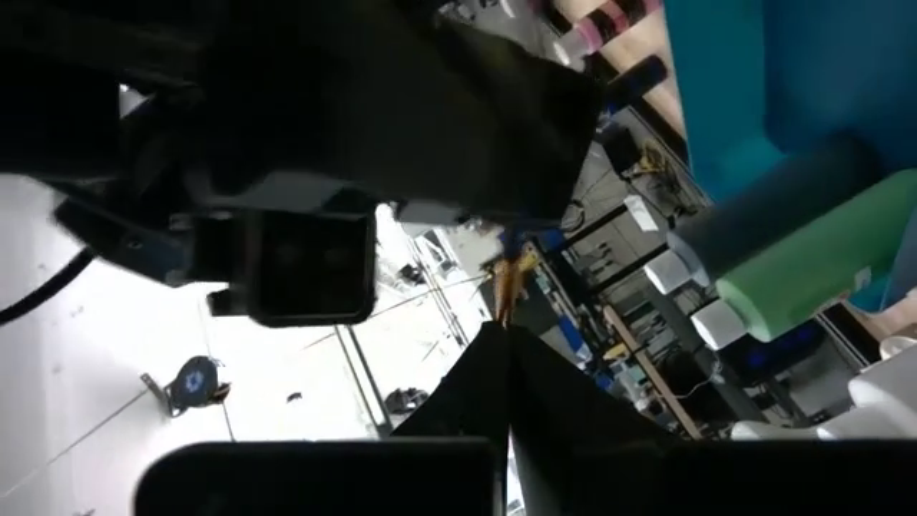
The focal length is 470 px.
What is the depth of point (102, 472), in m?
2.052
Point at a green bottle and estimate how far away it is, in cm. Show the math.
Location: (823, 264)
Opposite edges: (795, 231), (836, 301)
Apparent size = sqrt((836 - 795)**2 + (301 - 231)**2) = 81 px
True size ~ 5.0 cm
Distance = focal length * true size / apparent size = 470 * 5.0 / 81 = 29.0 cm
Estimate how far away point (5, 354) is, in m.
2.000
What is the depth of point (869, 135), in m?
0.309
